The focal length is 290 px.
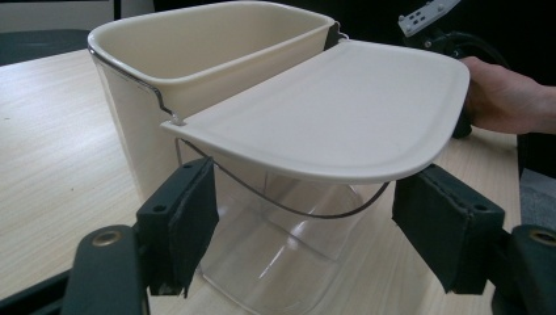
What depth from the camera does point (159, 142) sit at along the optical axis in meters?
0.11

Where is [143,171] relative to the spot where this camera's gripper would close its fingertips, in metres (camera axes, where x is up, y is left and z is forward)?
(0.000, 0.084, 0.043)

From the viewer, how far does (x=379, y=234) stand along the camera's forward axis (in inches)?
9.27

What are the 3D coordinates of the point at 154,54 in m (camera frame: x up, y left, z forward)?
(0.061, 0.073, 0.167)

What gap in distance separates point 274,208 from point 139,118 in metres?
0.14

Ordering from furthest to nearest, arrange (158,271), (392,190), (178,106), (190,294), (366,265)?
(392,190), (366,265), (190,294), (178,106), (158,271)

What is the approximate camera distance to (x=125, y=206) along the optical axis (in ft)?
0.74

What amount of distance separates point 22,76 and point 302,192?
1.246ft

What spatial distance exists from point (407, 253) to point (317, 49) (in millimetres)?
170

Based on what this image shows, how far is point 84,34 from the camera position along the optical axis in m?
1.07

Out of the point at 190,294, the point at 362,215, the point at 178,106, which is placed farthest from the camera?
the point at 362,215

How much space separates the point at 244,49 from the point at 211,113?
0.14 m

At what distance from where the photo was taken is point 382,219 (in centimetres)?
24.7

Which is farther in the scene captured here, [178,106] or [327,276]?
[327,276]

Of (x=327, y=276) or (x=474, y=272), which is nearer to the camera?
(x=474, y=272)

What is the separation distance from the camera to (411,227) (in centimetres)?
9.0

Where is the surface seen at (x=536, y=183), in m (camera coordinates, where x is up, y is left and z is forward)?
(-0.111, -1.131, 1.235)

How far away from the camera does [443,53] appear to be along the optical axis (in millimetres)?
287

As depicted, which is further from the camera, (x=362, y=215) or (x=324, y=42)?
(x=362, y=215)

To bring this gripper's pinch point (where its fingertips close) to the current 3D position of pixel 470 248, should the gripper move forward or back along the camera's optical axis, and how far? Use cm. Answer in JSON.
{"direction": "back", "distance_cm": 4.5}

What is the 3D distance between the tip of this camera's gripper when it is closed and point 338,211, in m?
0.15

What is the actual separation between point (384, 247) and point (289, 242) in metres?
0.08

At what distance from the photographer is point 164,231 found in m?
0.07

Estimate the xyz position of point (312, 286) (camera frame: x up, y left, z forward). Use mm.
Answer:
(-88, -24, 194)

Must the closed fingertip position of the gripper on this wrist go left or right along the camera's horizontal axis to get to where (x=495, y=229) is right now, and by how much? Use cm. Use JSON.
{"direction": "right", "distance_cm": 4.2}

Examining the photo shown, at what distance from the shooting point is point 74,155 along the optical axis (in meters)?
0.26

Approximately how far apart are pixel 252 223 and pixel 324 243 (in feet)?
0.19
